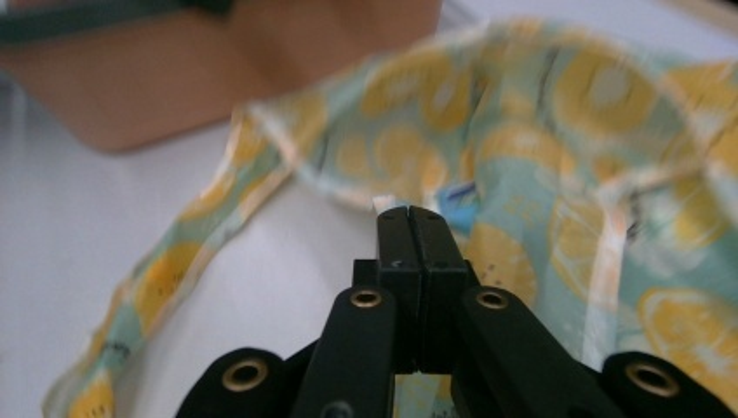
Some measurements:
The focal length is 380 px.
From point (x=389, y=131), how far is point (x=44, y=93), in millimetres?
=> About 166 millimetres apart.
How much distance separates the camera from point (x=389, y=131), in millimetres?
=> I'd estimate 186 millimetres.
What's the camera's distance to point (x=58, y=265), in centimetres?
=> Its depth is about 18.5 centimetres.
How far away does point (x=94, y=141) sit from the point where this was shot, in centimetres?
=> I'd say 21.1 centimetres.
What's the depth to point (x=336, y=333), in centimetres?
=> 6.1 centimetres.
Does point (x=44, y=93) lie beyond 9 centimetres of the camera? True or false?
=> True
